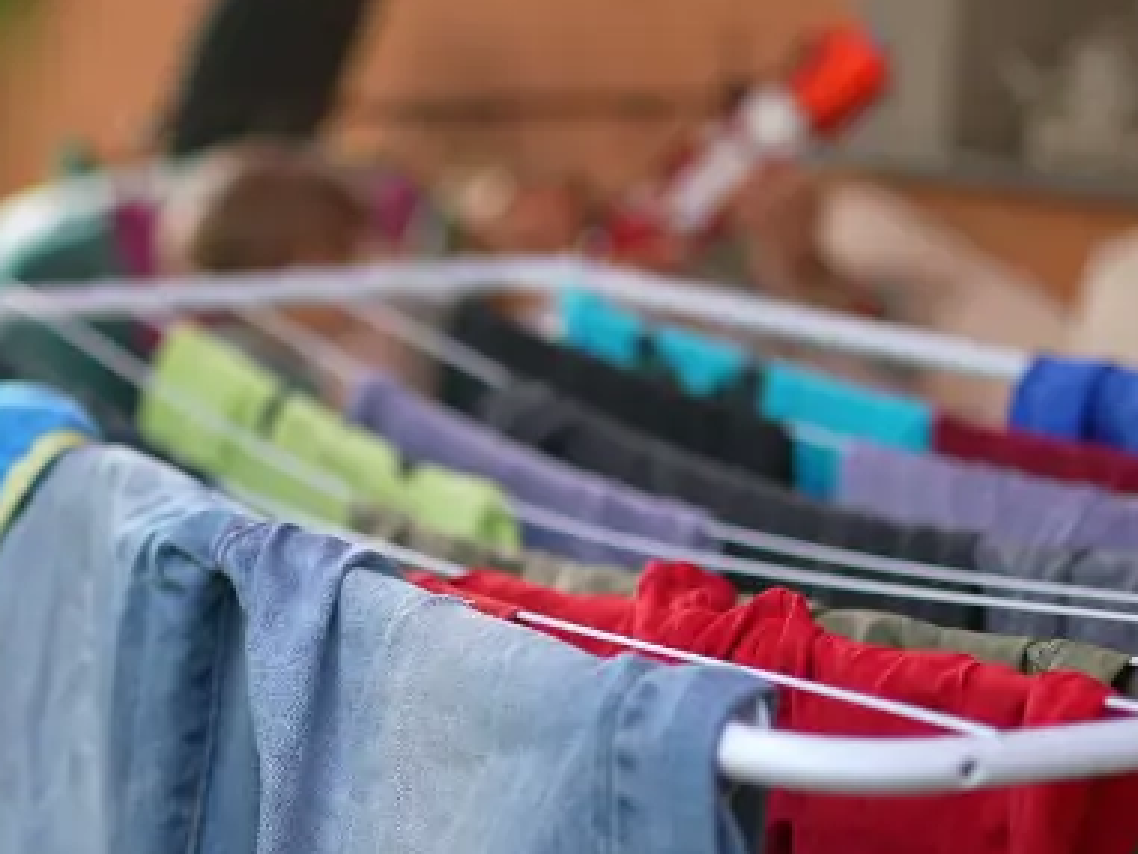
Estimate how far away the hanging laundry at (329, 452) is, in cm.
188.8
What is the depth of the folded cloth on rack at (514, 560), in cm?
153.0
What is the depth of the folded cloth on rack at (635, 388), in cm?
199.5
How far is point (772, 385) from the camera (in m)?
2.066
